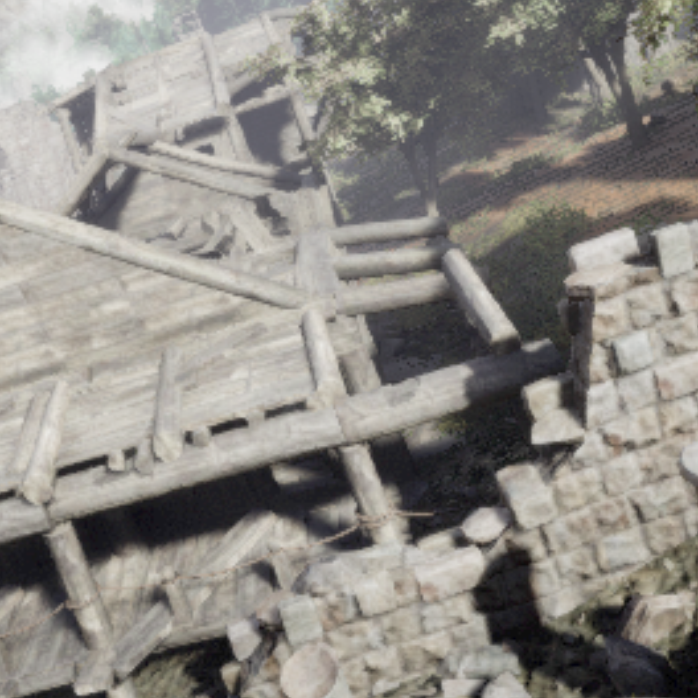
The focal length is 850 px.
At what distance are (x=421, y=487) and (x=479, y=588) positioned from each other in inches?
145

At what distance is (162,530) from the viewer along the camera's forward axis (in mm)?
13925

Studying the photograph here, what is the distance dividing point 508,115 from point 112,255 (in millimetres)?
27175

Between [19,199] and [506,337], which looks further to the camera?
[19,199]

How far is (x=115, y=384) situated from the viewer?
1286cm

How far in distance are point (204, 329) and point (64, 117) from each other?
23.8 metres

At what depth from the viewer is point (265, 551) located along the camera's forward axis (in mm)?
12826

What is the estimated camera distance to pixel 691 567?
9535 mm

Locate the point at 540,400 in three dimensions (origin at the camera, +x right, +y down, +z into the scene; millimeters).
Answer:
(2004, 513, 9664)

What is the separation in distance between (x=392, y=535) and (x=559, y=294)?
7.09 m

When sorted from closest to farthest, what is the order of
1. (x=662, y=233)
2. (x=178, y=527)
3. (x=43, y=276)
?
(x=662, y=233), (x=43, y=276), (x=178, y=527)

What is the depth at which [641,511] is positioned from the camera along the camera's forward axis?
31.8ft

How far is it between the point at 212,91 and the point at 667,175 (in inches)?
627

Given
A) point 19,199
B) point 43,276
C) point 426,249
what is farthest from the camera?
point 19,199

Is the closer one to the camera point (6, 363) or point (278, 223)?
point (6, 363)

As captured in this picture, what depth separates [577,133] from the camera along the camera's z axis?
29.5 metres

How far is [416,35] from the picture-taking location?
72.4ft

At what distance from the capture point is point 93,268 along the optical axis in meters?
12.7

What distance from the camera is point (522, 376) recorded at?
36.9ft

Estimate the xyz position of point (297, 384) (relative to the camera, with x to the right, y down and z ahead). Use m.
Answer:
(-0.76, 0.45, 11.58)

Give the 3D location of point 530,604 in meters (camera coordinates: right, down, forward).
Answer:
(1.87, 2.71, 9.82)

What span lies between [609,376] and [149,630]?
22.9 feet

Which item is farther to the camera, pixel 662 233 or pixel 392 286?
pixel 392 286
